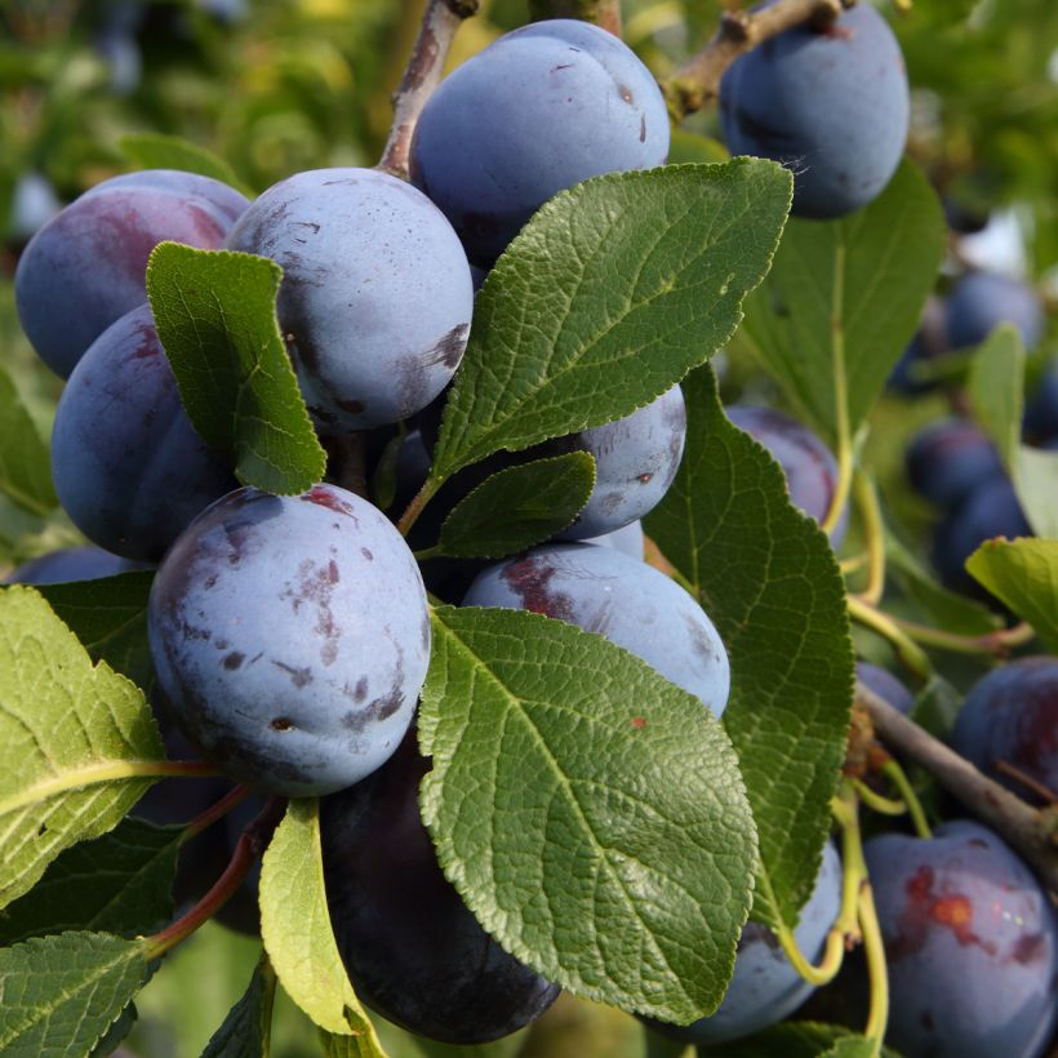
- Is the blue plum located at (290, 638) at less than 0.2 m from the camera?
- no
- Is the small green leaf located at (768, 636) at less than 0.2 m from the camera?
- no
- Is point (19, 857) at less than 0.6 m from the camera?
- yes
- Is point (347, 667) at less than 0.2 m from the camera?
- no
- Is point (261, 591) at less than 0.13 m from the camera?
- no
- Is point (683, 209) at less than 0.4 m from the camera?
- yes
